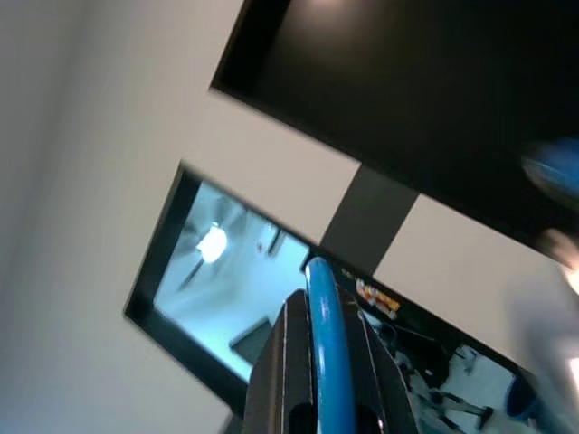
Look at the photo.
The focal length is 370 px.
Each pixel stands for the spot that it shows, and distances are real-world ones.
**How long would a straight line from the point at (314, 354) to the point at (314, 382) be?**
0.5 cm.

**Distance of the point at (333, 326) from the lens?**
7.8 cm.

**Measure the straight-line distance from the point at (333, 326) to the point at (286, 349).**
1.2 cm.

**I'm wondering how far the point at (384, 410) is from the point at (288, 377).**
1.9 cm.

